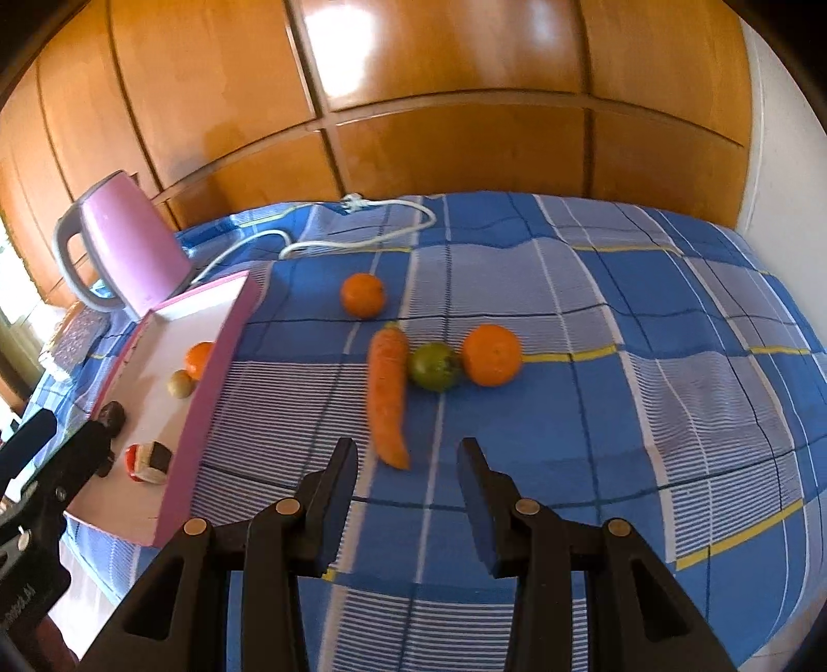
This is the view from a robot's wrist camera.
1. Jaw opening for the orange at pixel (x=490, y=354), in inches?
Something like 1.6 inches.
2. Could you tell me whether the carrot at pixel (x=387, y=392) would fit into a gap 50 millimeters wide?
yep
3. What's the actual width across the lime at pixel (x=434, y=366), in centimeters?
Best guess: 3.3 centimeters.
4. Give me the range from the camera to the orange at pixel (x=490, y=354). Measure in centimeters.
Estimated at 18.8 centimeters.
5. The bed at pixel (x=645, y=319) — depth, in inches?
The bed at pixel (x=645, y=319) sits about 8.4 inches away.
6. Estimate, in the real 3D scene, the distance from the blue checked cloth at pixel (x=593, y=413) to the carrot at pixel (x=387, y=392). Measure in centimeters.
About 13.1 centimeters.
